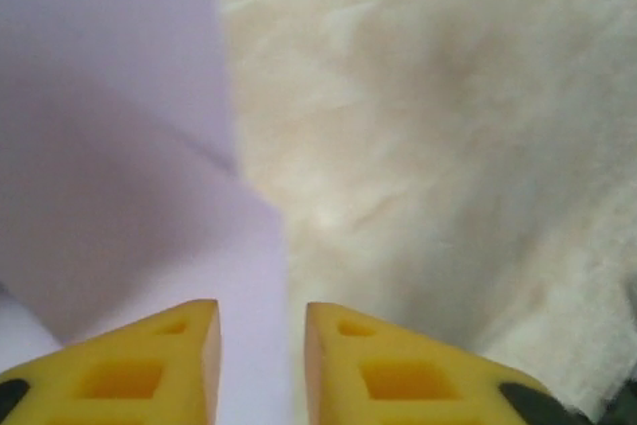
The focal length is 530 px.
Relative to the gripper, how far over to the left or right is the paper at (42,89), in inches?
1.7 inches left

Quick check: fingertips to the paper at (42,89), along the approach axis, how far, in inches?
approximately 0.9 inches

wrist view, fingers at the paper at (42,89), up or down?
up

